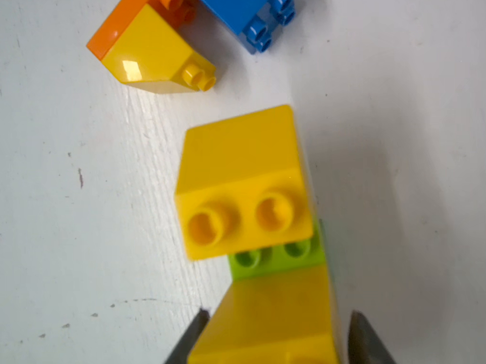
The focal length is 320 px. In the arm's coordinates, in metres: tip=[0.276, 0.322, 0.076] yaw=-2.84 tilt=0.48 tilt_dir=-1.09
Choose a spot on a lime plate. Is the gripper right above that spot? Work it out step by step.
Lime plate: pixel (276, 261)
Where the gripper would land: (274, 331)
Offset right in the image ≈ 0.001 m
Offset up in the image ≈ 0.020 m
Image right, in the arm's axes = (cos(yaw), sin(yaw)) = (cos(-2.84), sin(-2.84)) = (-0.955, -0.297)
Image up, in the arm's axes = (-sin(yaw), cos(yaw)) = (0.297, -0.955)
Move = offset right × image right + offset up × image up = 0.001 × (-0.955, -0.297) + 0.020 × (0.297, -0.955) = (0.005, -0.019) m
Goal = tip + move = (0.276, 0.322) + (0.005, -0.019) = (0.281, 0.303) m
Distance to move = √(0.005² + (-0.019)²) = 0.01965 m
Lined up (within 0.02 m)? 0.01965 < 0.02, so yes
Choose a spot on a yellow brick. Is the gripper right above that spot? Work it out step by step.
Yellow brick: pixel (269, 350)
Where the gripper would land: (274, 331)
Offset right in the image ≈ 0.001 m
Offset up in the image ≈ 0.011 m, after correcting for the viewing angle (in raw pixels, the point is below the landing spot)
Image right, in the arm's axes = (cos(yaw), sin(yaw)) = (cos(-2.84), sin(-2.84)) = (-0.955, -0.297)
Image up, in the arm's axes = (-sin(yaw), cos(yaw)) = (0.297, -0.955)
Move = offset right × image right + offset up × image up = 0.001 × (-0.955, -0.297) + 0.011 × (0.297, -0.955) = (0.002, -0.011) m
Goal = tip + move = (0.276, 0.322) + (0.002, -0.011) = (0.278, 0.311) m
Distance to move = √(0.002² + (-0.011)²) = 0.011 m
Lined up (within 0.02 m)? 0.011 < 0.02, so yes
